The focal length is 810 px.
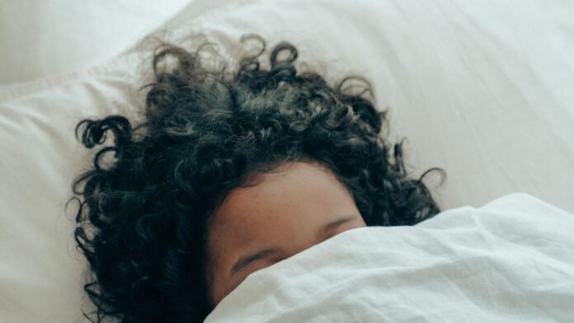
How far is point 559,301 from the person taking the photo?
0.79 m

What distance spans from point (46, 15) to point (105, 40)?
9cm

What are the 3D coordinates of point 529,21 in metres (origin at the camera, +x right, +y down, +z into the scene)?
(0.36, -0.21, 1.21)

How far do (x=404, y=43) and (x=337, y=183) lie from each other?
11.7 inches

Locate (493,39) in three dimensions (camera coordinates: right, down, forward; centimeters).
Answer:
(30, -18, 118)

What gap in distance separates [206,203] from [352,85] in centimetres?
30

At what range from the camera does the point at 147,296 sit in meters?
0.97

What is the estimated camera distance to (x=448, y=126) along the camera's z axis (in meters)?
1.12

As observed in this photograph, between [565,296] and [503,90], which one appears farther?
[503,90]

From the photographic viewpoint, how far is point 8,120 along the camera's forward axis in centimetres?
103

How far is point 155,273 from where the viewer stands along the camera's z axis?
97cm

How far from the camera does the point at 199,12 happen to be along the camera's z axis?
1.18 metres

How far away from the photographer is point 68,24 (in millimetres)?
1156

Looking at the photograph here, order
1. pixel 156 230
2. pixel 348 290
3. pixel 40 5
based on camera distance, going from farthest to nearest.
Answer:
pixel 40 5 > pixel 156 230 > pixel 348 290

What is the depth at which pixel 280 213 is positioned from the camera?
0.88 m

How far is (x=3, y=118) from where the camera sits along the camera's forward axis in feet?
3.40

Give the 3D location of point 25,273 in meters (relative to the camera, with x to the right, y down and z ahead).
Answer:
(-0.30, 0.13, 0.94)

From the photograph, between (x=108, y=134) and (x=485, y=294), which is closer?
(x=485, y=294)

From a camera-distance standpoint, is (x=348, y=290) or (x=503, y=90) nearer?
(x=348, y=290)

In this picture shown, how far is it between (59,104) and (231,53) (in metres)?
0.25

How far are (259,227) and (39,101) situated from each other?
38 centimetres

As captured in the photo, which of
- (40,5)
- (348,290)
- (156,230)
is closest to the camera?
(348,290)

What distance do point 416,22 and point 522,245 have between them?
445mm
